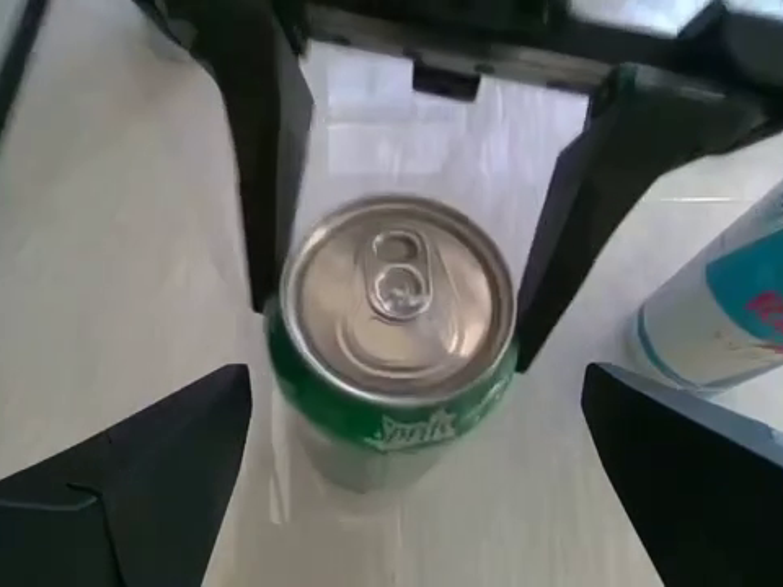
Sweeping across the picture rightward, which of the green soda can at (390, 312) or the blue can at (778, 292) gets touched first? the green soda can
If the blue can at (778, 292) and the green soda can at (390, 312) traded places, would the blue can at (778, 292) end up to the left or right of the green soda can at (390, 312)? left
